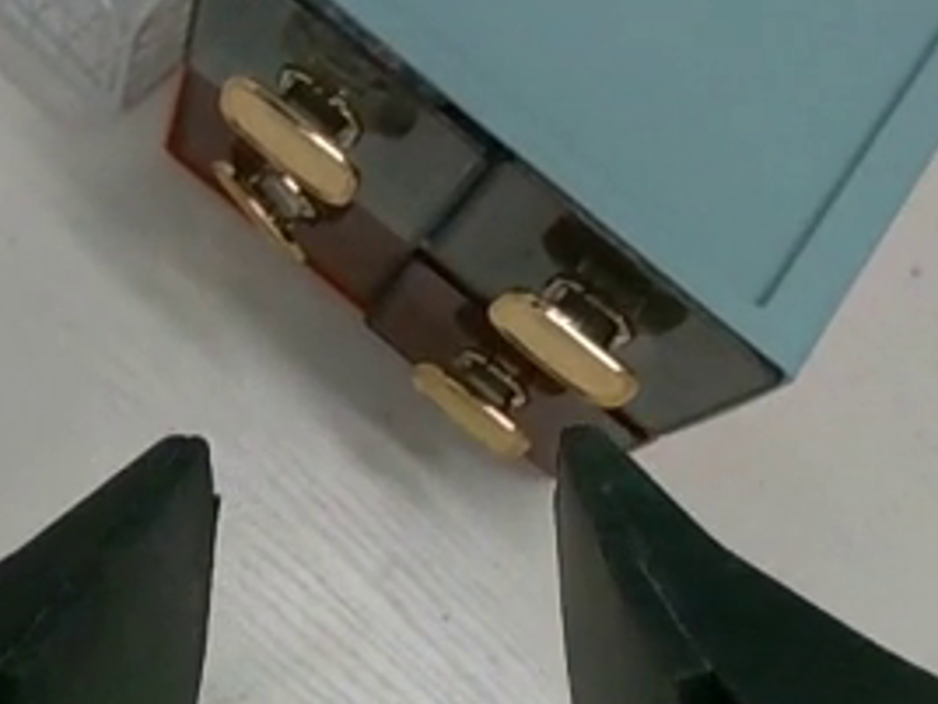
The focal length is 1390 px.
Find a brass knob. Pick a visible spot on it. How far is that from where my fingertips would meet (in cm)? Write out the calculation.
Where the fingertips would meet: at (385, 462), depth ≈ 14.9 cm
Brass knob: at (572, 334), depth ≈ 32.2 cm
Forward = object depth − fingertip depth = 32.2 − 14.9 = 17.3 cm
Right of the fingertips ≈ 3.7 cm
Down from the fingertips ≈ -0.7 cm
Straight-line distance = √(forward² + right² + down²) = √(17.3² + 3.7² + (-0.7)²) = 17.7 cm
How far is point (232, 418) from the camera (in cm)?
41.6
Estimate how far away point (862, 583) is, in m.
0.456
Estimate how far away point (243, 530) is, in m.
0.408
